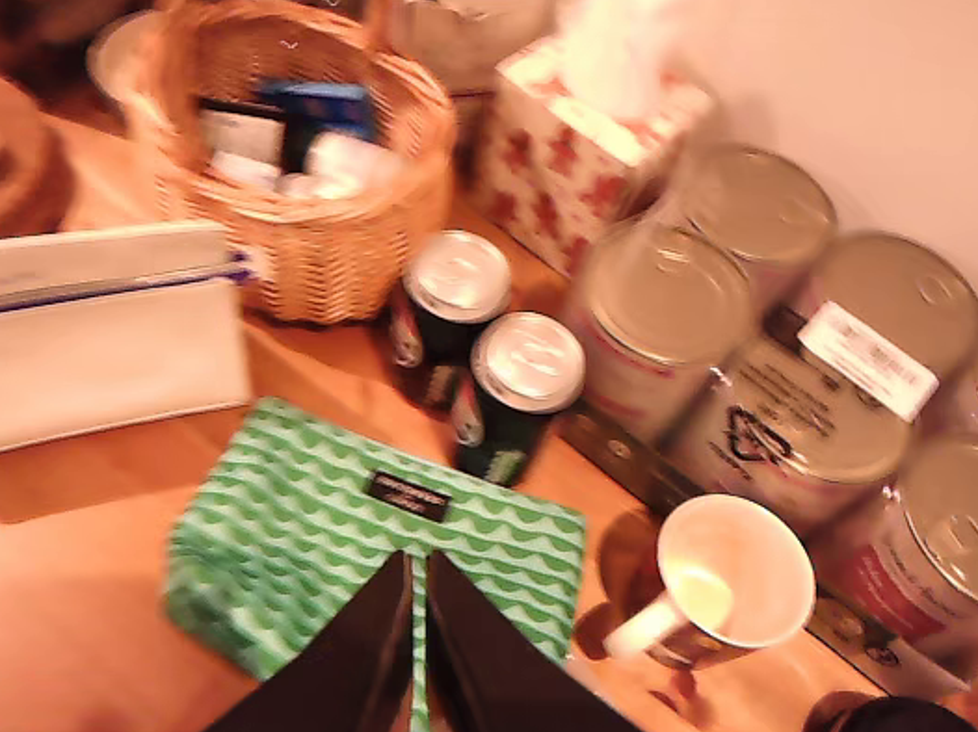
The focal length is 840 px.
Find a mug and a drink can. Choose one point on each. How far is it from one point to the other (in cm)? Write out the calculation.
Mug: at (737, 573), depth ~ 49.3 cm
Drink can: at (523, 381), depth ~ 44.8 cm
Gap across the image ~ 17.1 cm
Depth gap = 49.3 - 44.8 = 4.5 cm
Total distance = sqrt(gap across the image**2 + depth gap**2) = sqrt(17.1**2 + 4.5**2) = 17.7 cm
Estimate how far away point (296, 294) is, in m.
0.534
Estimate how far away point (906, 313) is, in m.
0.492
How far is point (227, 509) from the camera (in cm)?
47.9
